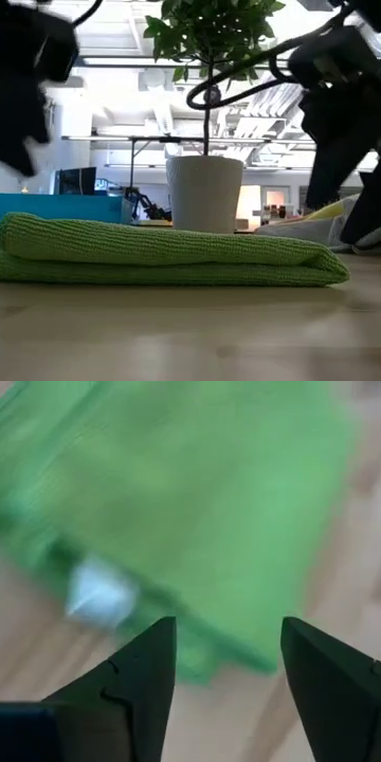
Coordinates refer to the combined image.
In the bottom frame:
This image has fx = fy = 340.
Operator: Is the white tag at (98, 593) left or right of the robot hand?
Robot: To grasp the white tag at (98, 593), the jaws have to slide left.
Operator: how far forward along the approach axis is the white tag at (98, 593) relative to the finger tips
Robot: Measured along the approach axis, the fingertips are short of the white tag at (98, 593) by 5 cm.
